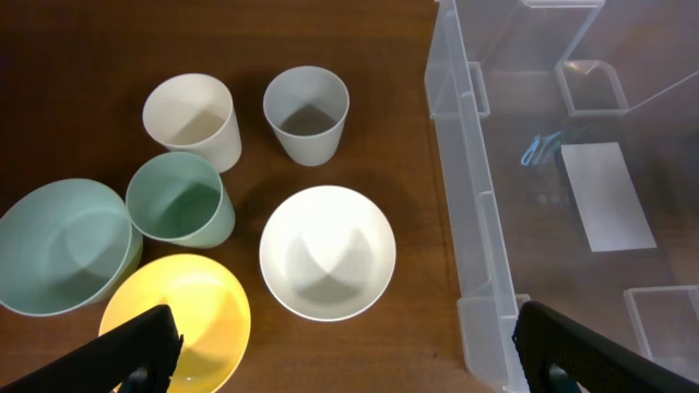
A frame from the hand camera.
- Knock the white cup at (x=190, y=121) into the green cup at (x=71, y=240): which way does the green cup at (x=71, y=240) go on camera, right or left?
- left
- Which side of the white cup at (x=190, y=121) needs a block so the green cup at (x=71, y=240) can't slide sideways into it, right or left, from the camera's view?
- left
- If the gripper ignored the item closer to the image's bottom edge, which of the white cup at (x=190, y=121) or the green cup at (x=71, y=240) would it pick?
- the white cup
